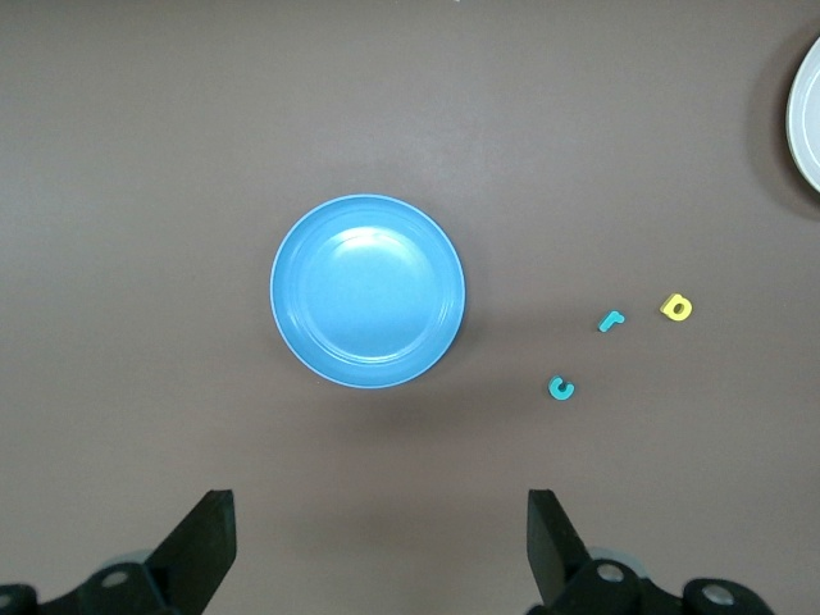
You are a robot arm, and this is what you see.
[request] In the wrist-mounted camera's frame, is an up or a down shift needed to point at the blue plate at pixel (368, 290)?
[reply] Up
[request] Along the approach direction, how far must the gripper still advance to reach the blue plate? Round it.
[reply] Approx. 36 cm
[request] Left or right: where is the blue plate relative to the jaws?
[reply] Left
